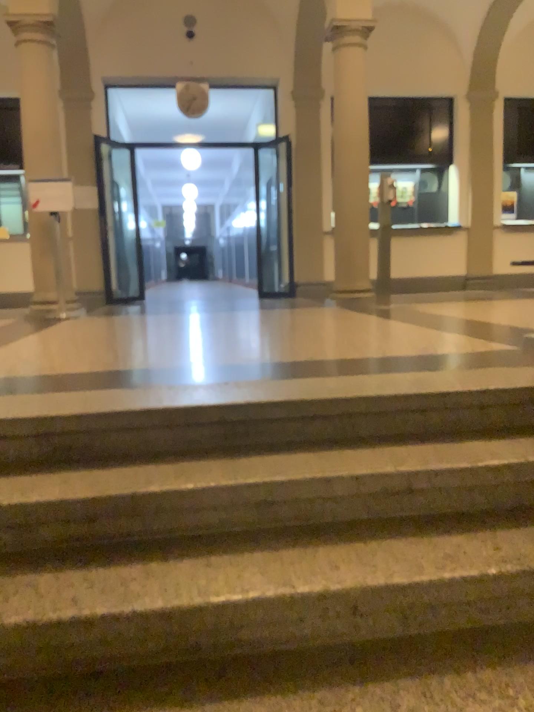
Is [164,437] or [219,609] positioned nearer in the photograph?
[219,609]

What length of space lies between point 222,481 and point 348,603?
470 millimetres

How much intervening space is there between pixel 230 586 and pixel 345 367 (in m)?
1.19

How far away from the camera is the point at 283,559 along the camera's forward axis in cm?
151

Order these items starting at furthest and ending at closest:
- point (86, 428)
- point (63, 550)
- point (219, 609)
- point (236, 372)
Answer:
point (236, 372), point (86, 428), point (63, 550), point (219, 609)

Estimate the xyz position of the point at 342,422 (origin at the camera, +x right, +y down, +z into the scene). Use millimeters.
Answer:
(260, 254, 2045)

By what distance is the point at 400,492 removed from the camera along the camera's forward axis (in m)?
1.77

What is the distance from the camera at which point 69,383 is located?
7.60 feet

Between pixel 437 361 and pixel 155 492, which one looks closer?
pixel 155 492

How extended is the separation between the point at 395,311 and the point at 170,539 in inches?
125

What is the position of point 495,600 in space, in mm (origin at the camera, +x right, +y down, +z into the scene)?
(563, 621, 1474)

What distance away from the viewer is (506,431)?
2029mm

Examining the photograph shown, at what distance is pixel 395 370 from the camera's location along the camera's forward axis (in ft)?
7.60

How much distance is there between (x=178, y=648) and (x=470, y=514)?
88 cm

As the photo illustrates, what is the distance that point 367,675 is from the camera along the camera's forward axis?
129cm

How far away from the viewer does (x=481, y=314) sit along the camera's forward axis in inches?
158

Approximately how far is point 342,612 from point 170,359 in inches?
63.9

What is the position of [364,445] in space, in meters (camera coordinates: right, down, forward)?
(0.32, 0.31, 1.95)

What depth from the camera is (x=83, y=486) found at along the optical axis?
166 centimetres

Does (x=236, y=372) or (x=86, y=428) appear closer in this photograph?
(x=86, y=428)

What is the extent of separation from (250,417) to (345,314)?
2.59m

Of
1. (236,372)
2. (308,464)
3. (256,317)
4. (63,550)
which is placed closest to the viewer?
(63,550)

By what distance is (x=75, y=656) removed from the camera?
4.40ft
